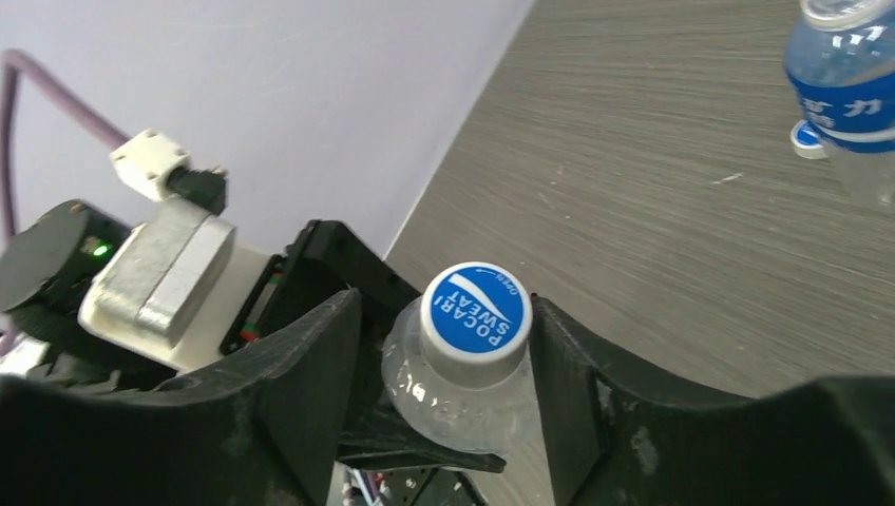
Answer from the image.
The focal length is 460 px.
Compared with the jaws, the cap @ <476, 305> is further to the right in the image.
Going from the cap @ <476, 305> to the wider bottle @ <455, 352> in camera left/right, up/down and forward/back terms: 0.01 metres to the left, 0.01 metres down and 0.01 metres back.
